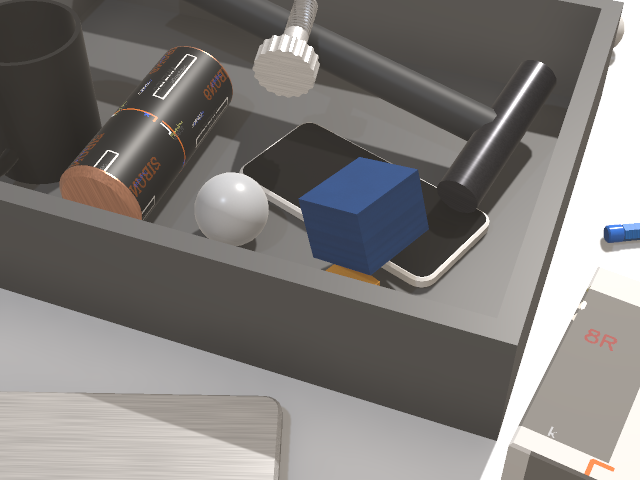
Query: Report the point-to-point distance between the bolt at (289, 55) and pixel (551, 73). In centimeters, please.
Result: 16.7 cm.
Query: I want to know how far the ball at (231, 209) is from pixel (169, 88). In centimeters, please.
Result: 10.1 cm.
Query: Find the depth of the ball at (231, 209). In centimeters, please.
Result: 55.7 cm.
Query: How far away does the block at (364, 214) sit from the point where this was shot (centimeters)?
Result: 50.8 cm.
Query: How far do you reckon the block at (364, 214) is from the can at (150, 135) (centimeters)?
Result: 15.0 cm.
